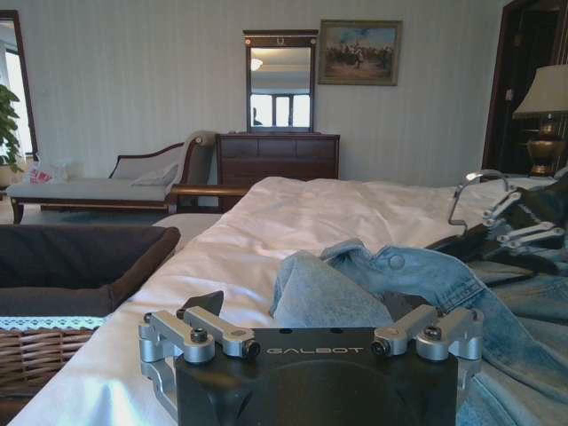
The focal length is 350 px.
Input: How much more remote from the camera is pixel (420, 103) than pixel (38, 249)? Reply in plain English.
Output: I'd say 9.4 feet.
